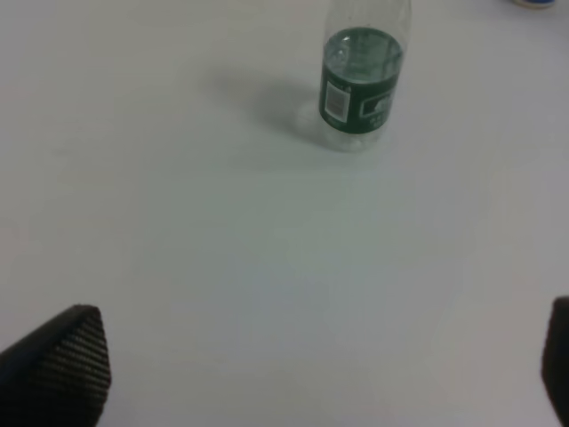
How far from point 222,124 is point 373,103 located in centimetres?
12.2

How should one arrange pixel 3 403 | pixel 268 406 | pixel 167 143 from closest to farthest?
pixel 3 403 < pixel 268 406 < pixel 167 143

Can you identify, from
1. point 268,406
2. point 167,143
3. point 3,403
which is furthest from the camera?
point 167,143

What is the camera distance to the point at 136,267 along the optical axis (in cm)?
34.2

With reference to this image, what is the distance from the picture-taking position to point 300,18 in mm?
496

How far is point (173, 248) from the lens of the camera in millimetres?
351

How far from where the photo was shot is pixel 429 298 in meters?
0.335

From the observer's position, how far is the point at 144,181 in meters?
0.382

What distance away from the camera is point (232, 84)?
1.448 feet

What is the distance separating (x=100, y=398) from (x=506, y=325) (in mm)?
269

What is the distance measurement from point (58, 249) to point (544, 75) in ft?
1.327

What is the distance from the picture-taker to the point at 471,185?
38.6 cm

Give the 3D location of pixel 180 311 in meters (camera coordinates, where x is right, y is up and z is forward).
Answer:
(-0.066, -0.057, 0.325)

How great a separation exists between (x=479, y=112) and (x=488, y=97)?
0.069ft

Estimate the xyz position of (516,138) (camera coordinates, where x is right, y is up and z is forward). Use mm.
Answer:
(173, 59, 414)

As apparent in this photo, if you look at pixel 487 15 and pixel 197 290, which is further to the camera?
pixel 487 15

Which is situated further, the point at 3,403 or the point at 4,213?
the point at 4,213

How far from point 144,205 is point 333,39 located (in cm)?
16.6

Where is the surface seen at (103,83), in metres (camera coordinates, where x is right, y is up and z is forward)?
(-0.150, 0.107, 0.438)

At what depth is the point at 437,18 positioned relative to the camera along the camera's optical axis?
1.649 feet

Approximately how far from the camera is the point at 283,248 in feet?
1.159

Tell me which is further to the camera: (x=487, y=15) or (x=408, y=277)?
(x=487, y=15)

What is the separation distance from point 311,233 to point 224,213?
0.061 metres
